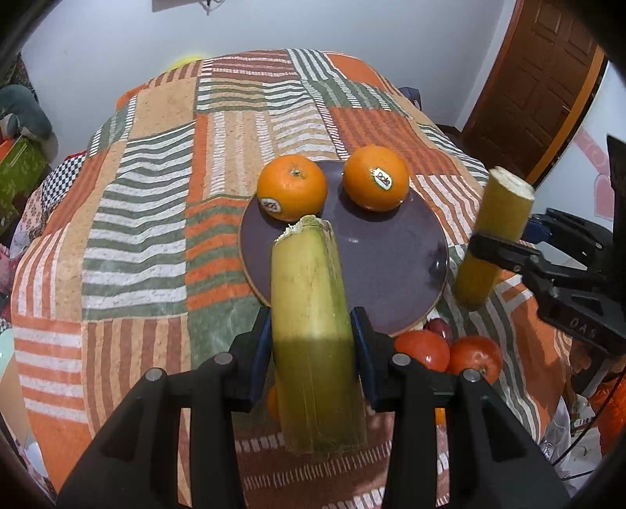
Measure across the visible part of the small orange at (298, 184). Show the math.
Real span ≈ 6.1 cm
Edge pixels: (258, 200), (323, 175)
Span in pixels = √((323 − 258)² + (200 − 175)²) = 70 px
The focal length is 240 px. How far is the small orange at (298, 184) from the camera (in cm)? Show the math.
Depth = focal length × real span ÷ span in pixels = 240 × 6.1 ÷ 70 = 20.9 cm
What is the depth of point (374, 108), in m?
0.372
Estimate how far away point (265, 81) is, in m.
0.372
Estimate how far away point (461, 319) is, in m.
0.184
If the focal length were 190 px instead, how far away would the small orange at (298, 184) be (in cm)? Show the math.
Depth = focal length × real span ÷ span in pixels = 190 × 6.1 ÷ 70 = 16.6 cm
